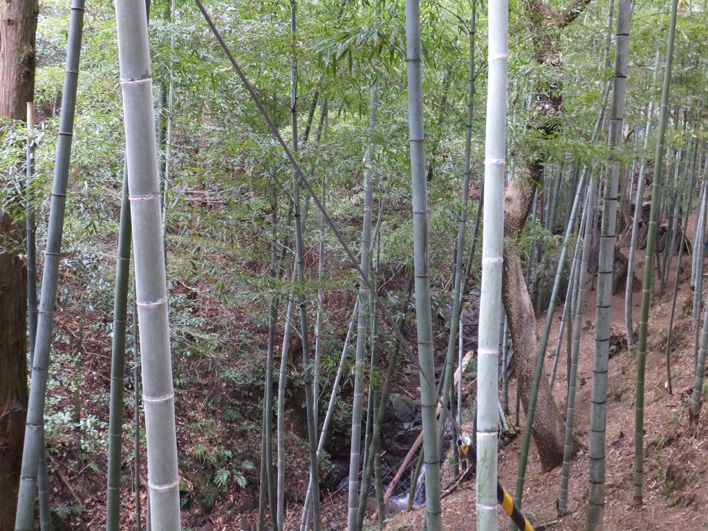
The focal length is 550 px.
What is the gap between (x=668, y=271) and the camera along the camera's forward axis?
9625 millimetres

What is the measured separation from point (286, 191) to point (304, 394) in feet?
18.7

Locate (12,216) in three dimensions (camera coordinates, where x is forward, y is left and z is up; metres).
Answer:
(3.21, 2.01, 0.29)

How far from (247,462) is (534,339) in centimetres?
396

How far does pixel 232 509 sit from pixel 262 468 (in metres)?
2.64

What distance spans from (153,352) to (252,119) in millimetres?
2660

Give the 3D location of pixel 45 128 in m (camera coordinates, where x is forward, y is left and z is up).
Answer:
(3.80, 2.14, 0.95)

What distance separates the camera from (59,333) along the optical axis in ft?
20.3

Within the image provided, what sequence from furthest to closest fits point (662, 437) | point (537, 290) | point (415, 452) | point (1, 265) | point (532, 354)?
point (537, 290) → point (415, 452) → point (532, 354) → point (662, 437) → point (1, 265)

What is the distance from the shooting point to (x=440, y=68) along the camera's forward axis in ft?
12.3

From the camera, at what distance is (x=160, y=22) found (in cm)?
327

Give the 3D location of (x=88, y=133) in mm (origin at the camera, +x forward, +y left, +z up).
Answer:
(3643, 1768, 883)

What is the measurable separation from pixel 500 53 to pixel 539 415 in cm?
528

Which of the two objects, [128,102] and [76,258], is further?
[76,258]

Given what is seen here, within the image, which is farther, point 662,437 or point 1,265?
point 662,437

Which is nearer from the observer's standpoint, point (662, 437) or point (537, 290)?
point (662, 437)

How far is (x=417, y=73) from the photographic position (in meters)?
1.67

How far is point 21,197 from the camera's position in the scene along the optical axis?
10.8 ft

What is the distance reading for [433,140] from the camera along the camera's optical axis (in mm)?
3680

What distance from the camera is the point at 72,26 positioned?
174 centimetres

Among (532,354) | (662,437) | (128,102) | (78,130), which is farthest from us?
(532,354)

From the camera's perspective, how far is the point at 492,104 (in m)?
1.49

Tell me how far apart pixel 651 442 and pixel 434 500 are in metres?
4.04
